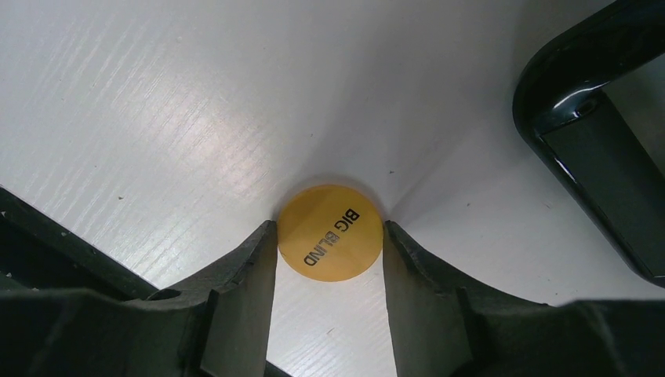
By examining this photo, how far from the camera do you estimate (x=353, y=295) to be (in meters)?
0.17

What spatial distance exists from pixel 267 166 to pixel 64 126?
0.08 meters

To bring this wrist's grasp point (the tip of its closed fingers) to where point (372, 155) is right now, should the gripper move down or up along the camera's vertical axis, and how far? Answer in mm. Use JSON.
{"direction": "up", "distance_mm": 31}

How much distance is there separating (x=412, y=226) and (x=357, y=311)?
5.4 centimetres

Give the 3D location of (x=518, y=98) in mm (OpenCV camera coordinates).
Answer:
(64, -31, 117)

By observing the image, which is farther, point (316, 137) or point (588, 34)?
point (316, 137)

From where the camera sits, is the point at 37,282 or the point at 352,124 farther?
the point at 37,282

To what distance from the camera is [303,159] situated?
14.0 cm

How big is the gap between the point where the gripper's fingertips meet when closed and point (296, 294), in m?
0.04

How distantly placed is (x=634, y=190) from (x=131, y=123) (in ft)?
0.63

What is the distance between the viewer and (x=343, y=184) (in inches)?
5.66

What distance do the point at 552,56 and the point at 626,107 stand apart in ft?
0.17

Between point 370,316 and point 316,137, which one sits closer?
point 316,137

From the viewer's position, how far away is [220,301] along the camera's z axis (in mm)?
67

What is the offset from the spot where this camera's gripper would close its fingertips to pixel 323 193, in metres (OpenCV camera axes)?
(-0.003, -0.015, -0.008)

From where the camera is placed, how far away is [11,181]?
0.14 meters

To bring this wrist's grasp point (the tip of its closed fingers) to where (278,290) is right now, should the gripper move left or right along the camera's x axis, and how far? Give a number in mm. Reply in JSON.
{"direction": "left", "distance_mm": 26}

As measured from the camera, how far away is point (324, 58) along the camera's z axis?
0.12m

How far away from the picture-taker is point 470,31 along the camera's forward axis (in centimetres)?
12.0

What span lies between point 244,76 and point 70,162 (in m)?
0.09

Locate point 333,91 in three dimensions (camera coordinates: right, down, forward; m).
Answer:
(-0.001, -0.037, 0.129)

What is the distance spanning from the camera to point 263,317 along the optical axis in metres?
0.10

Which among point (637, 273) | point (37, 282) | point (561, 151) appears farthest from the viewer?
point (37, 282)

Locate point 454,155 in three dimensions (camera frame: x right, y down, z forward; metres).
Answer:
(0.049, -0.013, 0.138)

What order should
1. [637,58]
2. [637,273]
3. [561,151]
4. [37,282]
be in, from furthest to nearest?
[37,282] > [637,273] > [561,151] > [637,58]

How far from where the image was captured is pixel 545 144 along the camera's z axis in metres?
0.12

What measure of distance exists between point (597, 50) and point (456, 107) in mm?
45
